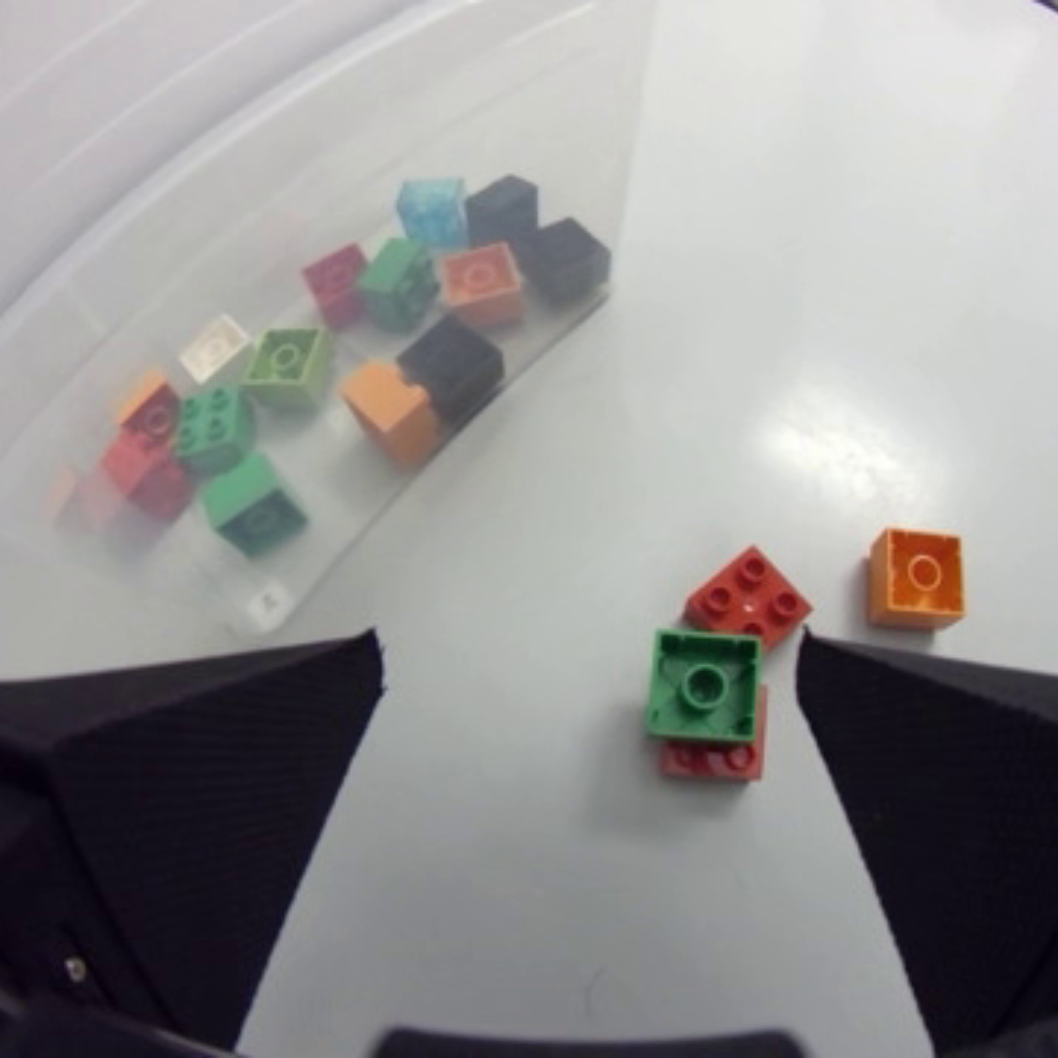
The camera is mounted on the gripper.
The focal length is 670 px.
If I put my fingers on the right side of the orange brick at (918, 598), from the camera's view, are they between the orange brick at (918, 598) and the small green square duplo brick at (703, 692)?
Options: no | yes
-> no
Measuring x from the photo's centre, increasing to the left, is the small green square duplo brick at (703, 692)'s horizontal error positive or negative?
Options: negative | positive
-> negative
